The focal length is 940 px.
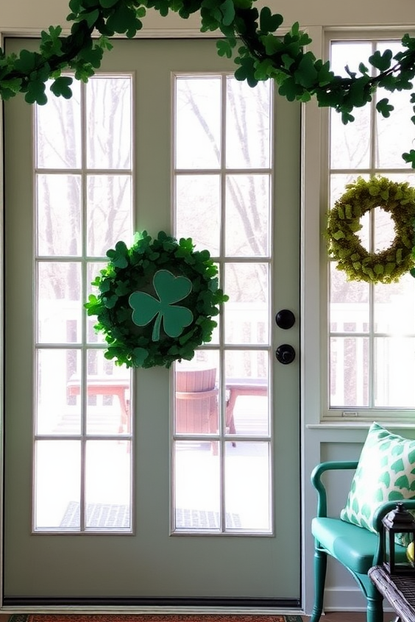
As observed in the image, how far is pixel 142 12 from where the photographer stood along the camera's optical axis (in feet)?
10.7

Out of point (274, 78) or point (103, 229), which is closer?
point (274, 78)

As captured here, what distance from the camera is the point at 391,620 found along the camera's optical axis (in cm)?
390

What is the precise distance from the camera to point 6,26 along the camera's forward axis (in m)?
3.89

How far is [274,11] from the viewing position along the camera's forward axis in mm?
3937

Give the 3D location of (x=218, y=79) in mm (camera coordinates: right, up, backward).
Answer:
(46, 1000, -4040)

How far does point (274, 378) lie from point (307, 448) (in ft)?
1.07

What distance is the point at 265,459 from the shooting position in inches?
163

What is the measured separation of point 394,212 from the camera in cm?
390

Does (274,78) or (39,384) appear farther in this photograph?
(39,384)

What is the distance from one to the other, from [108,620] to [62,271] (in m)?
1.48

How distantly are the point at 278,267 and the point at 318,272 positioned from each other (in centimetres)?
18

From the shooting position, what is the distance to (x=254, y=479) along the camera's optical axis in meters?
4.14

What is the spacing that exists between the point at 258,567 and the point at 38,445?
1.08 meters

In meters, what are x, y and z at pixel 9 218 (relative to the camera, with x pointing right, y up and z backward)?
(-0.85, 0.40, -4.02)

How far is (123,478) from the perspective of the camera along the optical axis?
13.5 feet

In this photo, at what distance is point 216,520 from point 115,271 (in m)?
1.16

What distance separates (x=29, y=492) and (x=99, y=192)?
1.33 meters

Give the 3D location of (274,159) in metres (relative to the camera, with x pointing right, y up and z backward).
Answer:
(0.29, 0.65, -4.05)

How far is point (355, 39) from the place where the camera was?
4.04m
